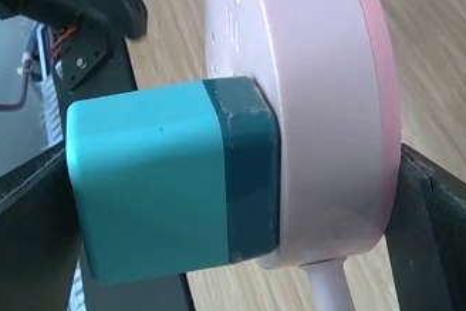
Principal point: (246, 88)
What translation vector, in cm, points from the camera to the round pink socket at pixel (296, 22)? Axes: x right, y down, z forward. (1.1, -1.5, 12.1)
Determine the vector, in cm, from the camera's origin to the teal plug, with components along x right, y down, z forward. (-1.5, 1.6, 11.6)
